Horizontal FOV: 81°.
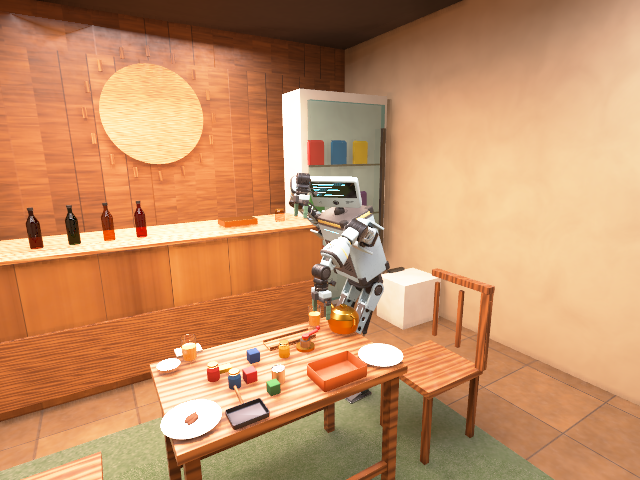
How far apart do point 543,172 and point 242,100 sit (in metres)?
3.109

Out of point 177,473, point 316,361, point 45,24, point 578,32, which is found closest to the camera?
point 316,361

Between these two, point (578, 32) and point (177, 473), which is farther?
point (578, 32)

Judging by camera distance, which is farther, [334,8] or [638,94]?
[334,8]

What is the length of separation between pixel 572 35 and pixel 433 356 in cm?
239.4

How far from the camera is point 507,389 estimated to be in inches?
107.14

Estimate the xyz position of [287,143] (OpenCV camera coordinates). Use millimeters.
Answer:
(-344, -1020, 3967)

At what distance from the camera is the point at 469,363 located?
2.202 m

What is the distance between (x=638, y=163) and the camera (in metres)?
2.373

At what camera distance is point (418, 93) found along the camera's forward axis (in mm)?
3838

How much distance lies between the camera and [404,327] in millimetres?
3667

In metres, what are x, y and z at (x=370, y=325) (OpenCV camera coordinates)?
(0.507, 0.858, 3.765)

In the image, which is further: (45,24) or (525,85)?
(45,24)

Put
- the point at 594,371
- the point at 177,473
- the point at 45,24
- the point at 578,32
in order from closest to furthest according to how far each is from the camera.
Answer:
the point at 177,473, the point at 578,32, the point at 594,371, the point at 45,24

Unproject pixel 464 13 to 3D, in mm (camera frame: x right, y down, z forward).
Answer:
(1264, -1982, 3283)

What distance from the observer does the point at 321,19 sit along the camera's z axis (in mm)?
3706

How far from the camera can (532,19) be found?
2.808 metres

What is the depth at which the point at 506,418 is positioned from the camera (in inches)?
95.43

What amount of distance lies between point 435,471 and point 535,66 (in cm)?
286.2

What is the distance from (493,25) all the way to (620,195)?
167.7 centimetres

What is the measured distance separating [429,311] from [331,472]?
215.4 centimetres

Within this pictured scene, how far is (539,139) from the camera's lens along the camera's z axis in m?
2.872

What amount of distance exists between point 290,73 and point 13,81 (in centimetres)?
267.1
